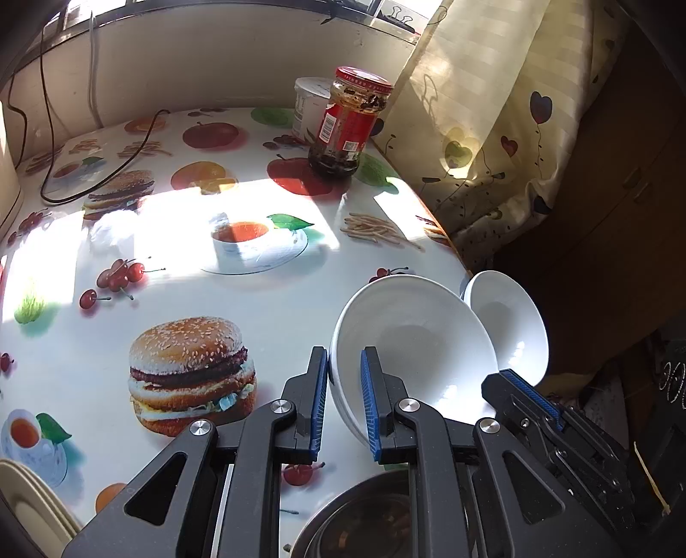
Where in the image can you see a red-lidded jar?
(350,122)

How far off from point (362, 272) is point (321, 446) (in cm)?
15.2

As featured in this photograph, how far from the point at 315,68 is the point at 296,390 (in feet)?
1.633

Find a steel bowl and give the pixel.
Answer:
(365, 520)

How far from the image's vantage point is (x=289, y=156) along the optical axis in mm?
304

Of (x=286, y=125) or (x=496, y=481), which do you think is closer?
(x=496, y=481)

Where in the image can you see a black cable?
(99, 180)

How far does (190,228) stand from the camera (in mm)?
203

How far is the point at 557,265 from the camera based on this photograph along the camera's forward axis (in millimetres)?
650

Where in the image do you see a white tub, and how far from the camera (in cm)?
(311, 105), 27.5 cm

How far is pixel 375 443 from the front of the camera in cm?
6.7

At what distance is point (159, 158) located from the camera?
23.6 centimetres

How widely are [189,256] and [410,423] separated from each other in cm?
20.0

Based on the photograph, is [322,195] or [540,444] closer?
[540,444]

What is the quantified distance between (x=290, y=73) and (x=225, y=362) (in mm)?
458

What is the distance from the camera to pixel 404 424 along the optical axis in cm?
7.3

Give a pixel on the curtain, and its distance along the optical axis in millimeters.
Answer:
[485,120], 315 millimeters

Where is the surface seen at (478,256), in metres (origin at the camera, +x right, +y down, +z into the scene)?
(0.282, -0.066, 0.486)

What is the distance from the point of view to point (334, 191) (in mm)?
291

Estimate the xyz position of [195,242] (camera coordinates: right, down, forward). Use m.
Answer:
(-0.124, -0.039, 0.199)

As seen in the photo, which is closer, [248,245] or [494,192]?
[248,245]

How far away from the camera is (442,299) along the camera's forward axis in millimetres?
164
